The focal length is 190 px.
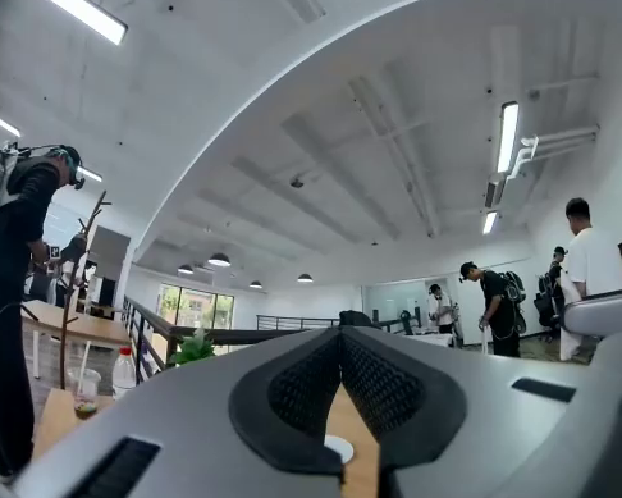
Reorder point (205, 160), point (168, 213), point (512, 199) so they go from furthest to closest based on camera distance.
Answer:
1. point (512, 199)
2. point (168, 213)
3. point (205, 160)

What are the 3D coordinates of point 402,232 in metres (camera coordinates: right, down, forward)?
(2.957, -0.522, 5.796)

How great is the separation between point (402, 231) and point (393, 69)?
192.01 inches

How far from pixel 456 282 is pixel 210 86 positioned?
275.50 inches

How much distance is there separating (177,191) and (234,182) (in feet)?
7.782

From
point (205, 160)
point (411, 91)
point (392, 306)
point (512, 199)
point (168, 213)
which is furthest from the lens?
point (392, 306)

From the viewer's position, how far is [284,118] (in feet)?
3.271

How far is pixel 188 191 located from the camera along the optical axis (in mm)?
1766

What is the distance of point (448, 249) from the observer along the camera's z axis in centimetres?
502.1

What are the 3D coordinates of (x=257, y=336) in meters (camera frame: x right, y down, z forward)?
(-0.328, 0.527, 1.128)

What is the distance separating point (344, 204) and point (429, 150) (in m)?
2.397

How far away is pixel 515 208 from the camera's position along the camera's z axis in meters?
2.999

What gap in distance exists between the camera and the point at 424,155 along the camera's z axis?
2542mm

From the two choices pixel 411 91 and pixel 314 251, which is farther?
pixel 314 251

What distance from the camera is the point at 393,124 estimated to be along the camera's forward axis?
82.13 inches

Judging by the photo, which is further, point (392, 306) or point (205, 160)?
point (392, 306)

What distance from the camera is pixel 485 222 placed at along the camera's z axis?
325.6cm

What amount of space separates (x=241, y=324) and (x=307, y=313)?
2627 millimetres

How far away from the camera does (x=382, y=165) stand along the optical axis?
122.96 inches

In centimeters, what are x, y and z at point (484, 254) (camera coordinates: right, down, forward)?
(497.6, 23.3, 429.0)

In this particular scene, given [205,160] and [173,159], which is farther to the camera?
[173,159]

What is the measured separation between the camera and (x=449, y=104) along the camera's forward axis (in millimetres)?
1665

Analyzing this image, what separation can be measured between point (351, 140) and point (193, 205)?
4150 millimetres
